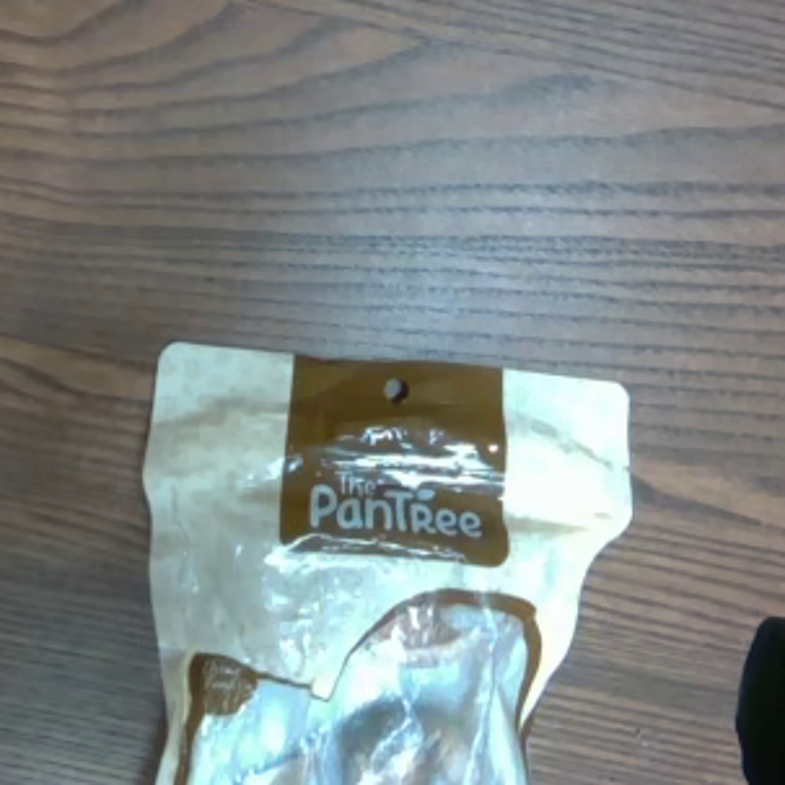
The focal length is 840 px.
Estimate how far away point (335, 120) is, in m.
0.273
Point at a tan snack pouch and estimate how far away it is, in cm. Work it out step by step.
Pixel: (395, 496)
Edges: (151, 588), (579, 588)
Span in pixels = 579 - 151 = 428 px
Actual span ≈ 14.0 cm
Depth = focal length · actual span / span in pixels = 840 · 14.0 / 428 = 27.5 cm
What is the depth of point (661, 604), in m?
0.285
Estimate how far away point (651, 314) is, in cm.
27.9
